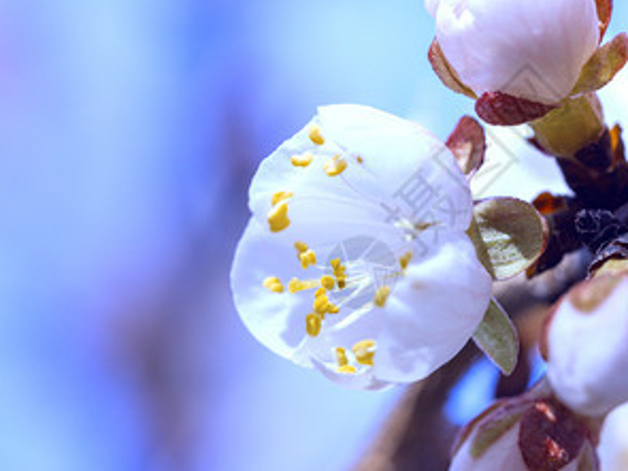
<question>What's the grasp width for the white apricot blossom near <360, 250>? In m, please. Format: JSON</question>
<answer>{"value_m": 0.016}</answer>
<question>So how far away from us is the white apricot blossom near <360, 250> in this picture? In m, please. Format: JSON</question>
<answer>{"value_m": 0.091}</answer>
<question>please estimate depth for the reddish bud scale near <509, 109>
In m, please. Format: JSON</question>
<answer>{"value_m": 0.086}</answer>
<question>Please give distance of the small green leaf near <507, 235> from the white apricot blossom near <360, 250>. In m, please. Format: JSON</question>
<answer>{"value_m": 0.010}</answer>
<question>how far is it the unopened flower bud near <516, 20> to the reddish bud scale near <509, 109>
In m, please. Format: JSON</question>
<answer>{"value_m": 0.006}</answer>
